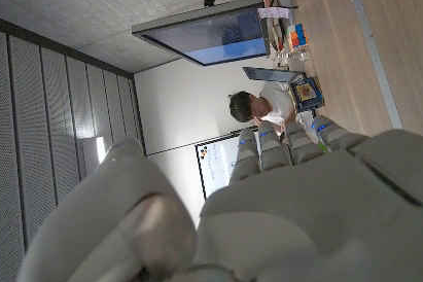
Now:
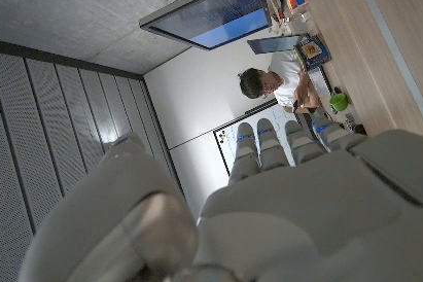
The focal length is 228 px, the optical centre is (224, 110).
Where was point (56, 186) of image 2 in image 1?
[14, 178]
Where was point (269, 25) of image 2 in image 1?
[267, 53]
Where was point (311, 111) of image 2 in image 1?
hidden
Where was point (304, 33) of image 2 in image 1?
[300, 71]
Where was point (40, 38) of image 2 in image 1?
[29, 18]
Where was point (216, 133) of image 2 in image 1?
[198, 147]
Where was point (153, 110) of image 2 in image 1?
[138, 112]
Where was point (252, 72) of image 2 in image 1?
[243, 96]
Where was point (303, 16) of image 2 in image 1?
[302, 55]
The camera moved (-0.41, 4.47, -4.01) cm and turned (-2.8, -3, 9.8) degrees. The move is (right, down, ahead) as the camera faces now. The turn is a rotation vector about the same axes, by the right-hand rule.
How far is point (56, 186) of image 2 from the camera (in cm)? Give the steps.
In image 1: (14, 178)
Lens distortion: small, but non-square pixels can throw off triangulation
Depth ≈ 138.2 cm
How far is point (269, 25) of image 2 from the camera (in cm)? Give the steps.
In image 1: (267, 53)
Lens distortion: small, but non-square pixels can throw off triangulation
Depth ≈ 116.2 cm
